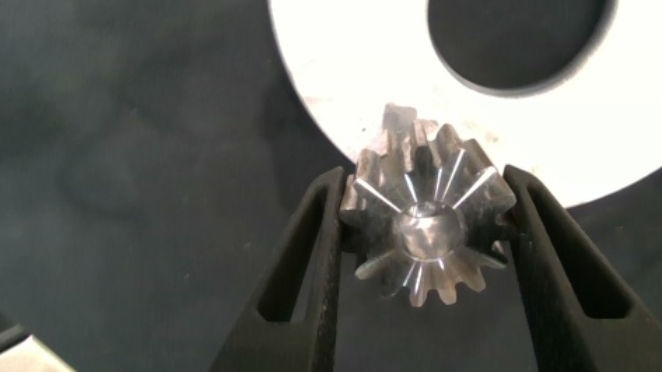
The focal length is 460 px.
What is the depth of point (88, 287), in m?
0.216
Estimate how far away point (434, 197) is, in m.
0.104
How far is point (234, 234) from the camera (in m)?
0.187
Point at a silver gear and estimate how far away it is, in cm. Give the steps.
Position in the image: (427, 200)
Endpoints: (350, 178), (498, 247)
Size in the image = sqrt((498 - 350)^2 + (247 - 178)^2) = 163 px
True size: about 3.9 cm
Depth = focal length * true size / size in the image = 460 * 3.9 / 163 = 11.0 cm
